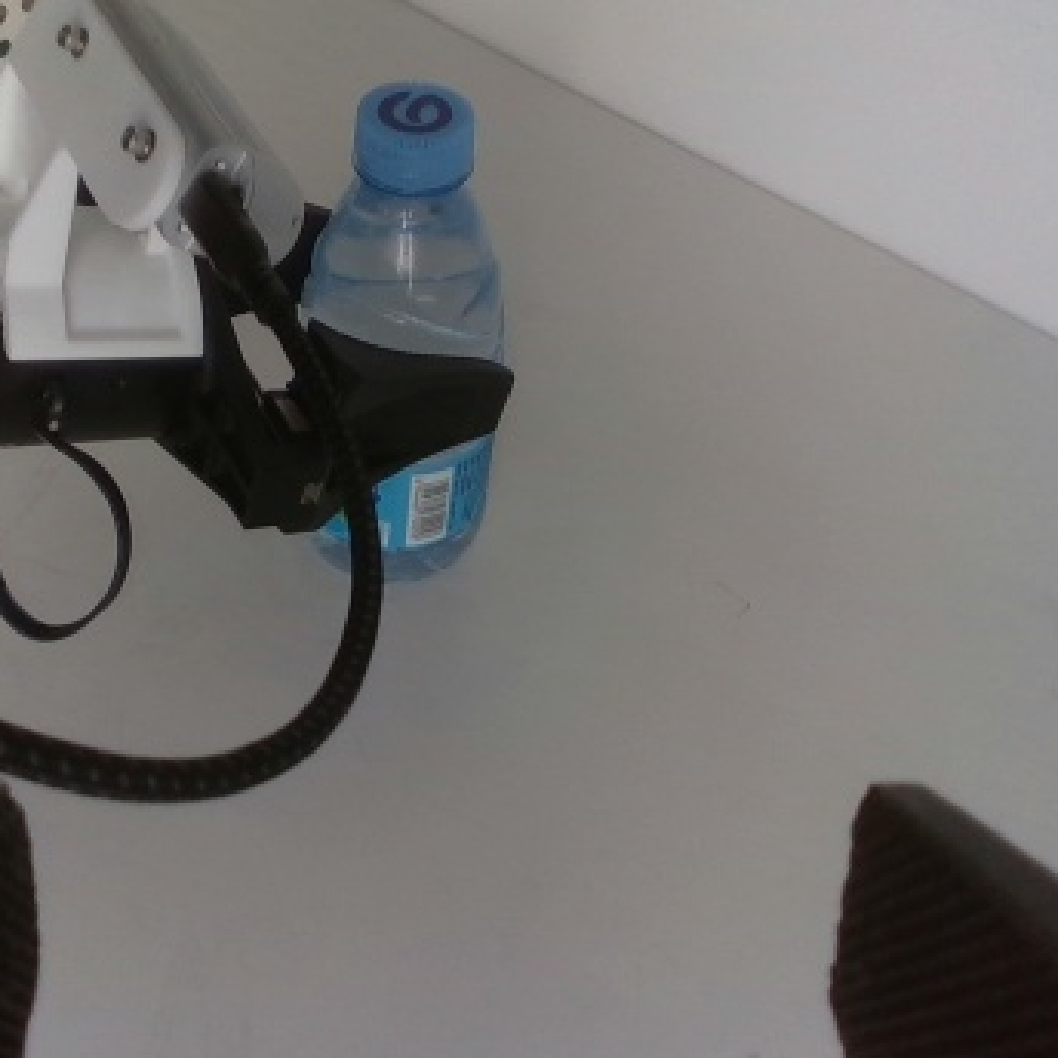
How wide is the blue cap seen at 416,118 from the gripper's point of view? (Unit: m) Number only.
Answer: 0.031
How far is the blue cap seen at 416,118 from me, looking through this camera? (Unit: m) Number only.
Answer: 0.371
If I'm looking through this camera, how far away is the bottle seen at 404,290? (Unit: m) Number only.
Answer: 0.387
